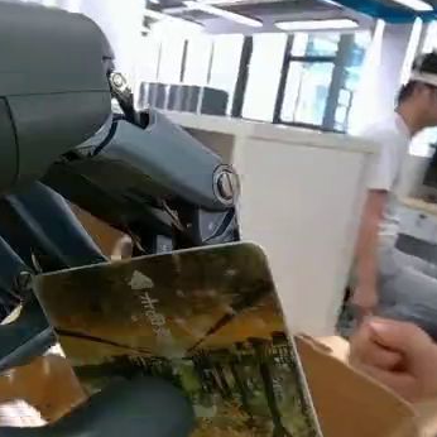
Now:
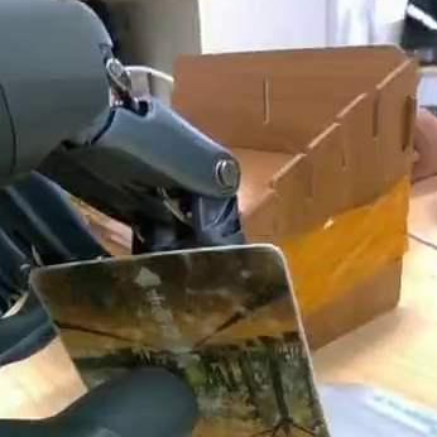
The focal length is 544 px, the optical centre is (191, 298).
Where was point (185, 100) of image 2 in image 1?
hidden
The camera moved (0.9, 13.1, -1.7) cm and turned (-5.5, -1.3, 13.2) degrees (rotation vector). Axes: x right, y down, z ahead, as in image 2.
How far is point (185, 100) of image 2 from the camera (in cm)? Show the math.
In image 1: hidden, so can't triangulate
Depth by eye ≈ 42.9 cm
